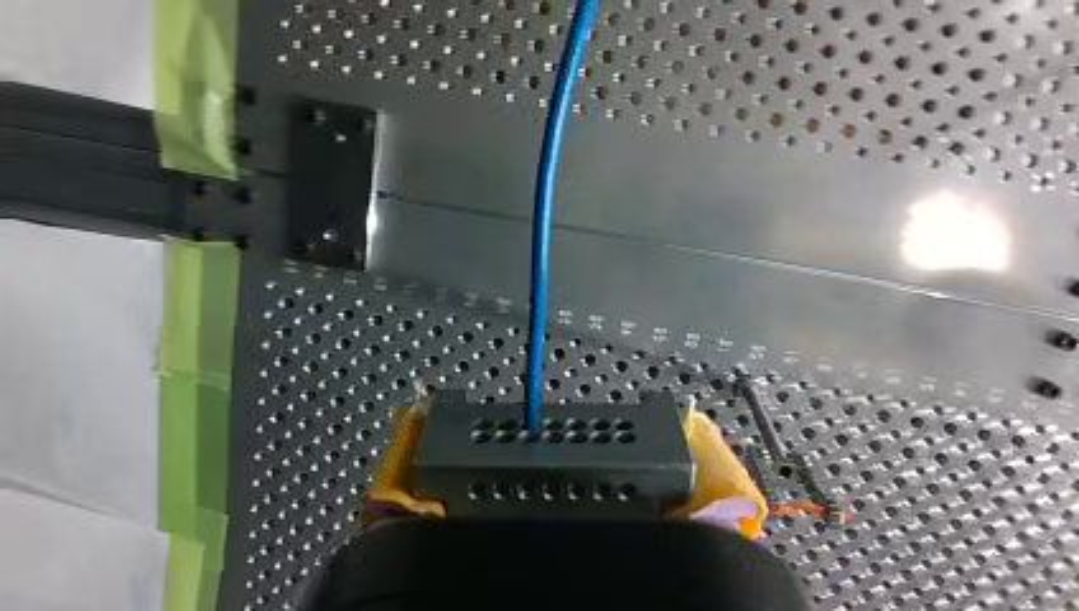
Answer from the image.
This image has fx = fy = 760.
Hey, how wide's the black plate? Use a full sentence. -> The black plate measures 5.4 centimeters across.
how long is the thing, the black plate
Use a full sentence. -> From one end to the other, the black plate is roughly 9.9 centimeters.
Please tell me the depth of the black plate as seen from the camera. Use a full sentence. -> The range from the camera to the black plate is 47.1 centimeters.
